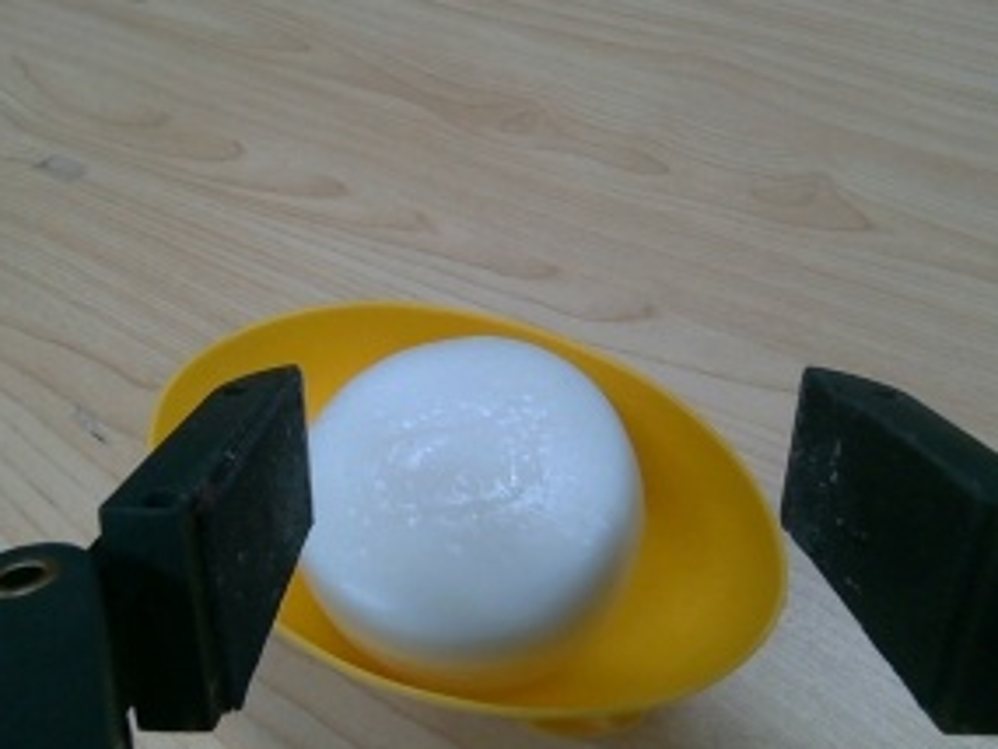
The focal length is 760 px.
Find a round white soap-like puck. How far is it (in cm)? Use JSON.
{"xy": [467, 554], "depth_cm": 12.8}
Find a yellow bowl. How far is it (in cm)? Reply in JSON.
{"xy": [684, 628], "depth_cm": 13.6}
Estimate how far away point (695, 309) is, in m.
0.229
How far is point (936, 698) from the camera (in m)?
0.074
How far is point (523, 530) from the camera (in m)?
0.129
